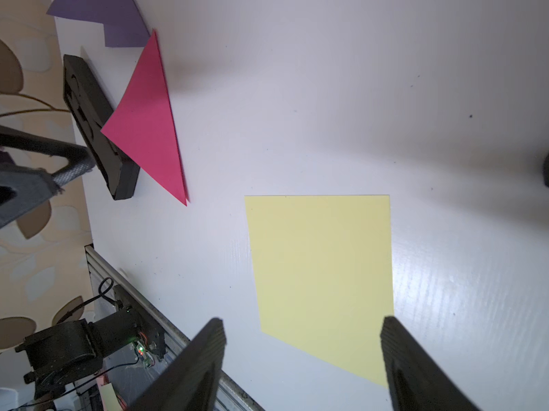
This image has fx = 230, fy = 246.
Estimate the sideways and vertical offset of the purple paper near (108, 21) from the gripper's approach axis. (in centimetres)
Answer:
24.4 centimetres left, then 14.9 centimetres up
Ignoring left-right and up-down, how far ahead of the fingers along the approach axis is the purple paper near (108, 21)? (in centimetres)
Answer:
roughly 29.1 centimetres
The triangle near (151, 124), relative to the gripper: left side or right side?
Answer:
left
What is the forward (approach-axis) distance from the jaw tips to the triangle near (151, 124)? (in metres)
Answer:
roughly 0.227 metres
